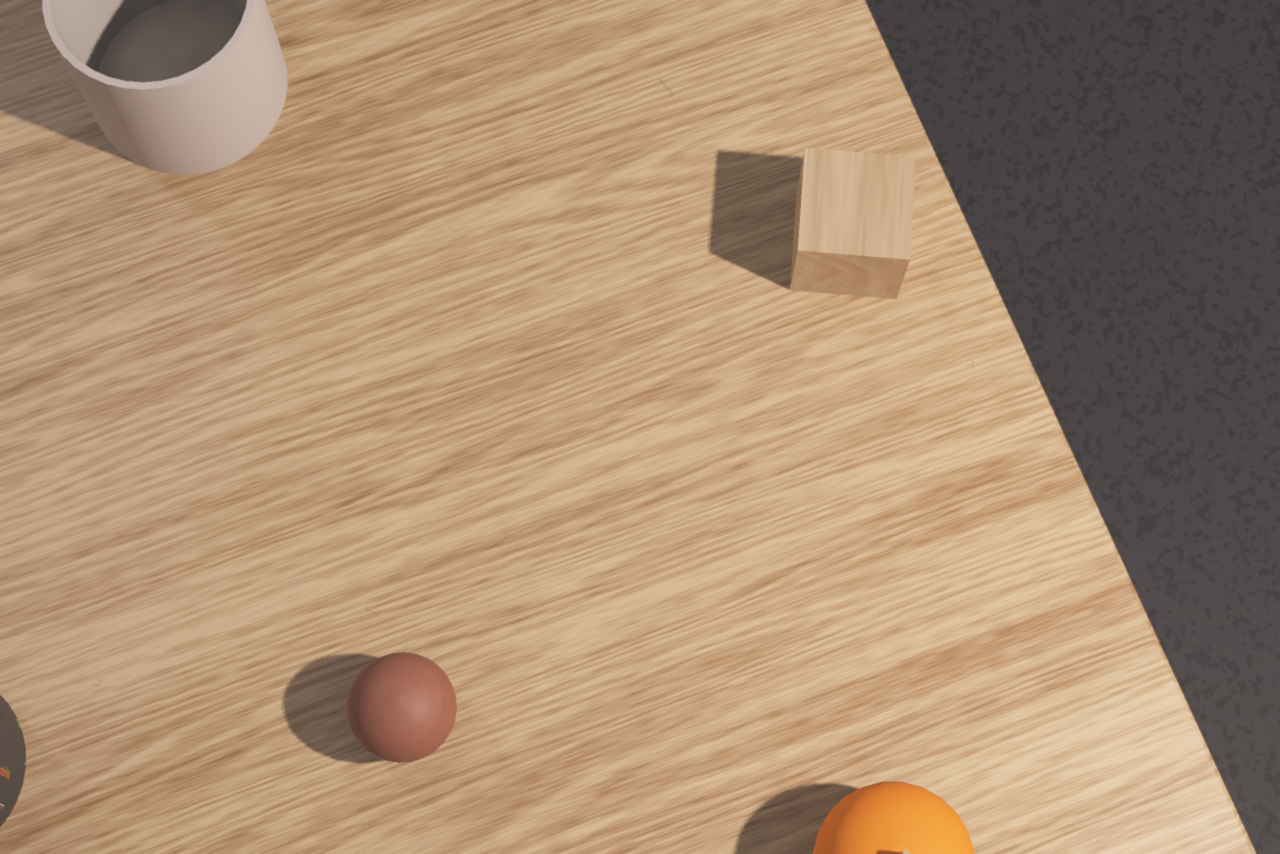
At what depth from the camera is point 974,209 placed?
1.71m

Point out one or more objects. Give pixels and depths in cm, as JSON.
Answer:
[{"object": "cube", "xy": [852, 223], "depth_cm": 86.0}]

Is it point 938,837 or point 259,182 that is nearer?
point 938,837

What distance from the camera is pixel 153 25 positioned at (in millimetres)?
930

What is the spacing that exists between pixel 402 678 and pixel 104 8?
32.1 centimetres

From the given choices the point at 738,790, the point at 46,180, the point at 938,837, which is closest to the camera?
the point at 938,837

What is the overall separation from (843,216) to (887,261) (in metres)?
0.03

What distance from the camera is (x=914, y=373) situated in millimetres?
889

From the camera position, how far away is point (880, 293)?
894 mm

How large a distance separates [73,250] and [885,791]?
1.336ft

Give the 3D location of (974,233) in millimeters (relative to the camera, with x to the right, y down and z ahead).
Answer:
(267, -155, 1705)

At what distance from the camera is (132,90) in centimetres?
83.7

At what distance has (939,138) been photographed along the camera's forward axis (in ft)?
5.67

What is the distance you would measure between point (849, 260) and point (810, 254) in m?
0.02

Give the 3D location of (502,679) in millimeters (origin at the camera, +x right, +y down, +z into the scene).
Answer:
(-55, 101, 851)

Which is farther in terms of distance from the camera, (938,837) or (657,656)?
(657,656)

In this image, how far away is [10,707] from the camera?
2.753 ft

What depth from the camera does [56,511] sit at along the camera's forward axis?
0.87 meters
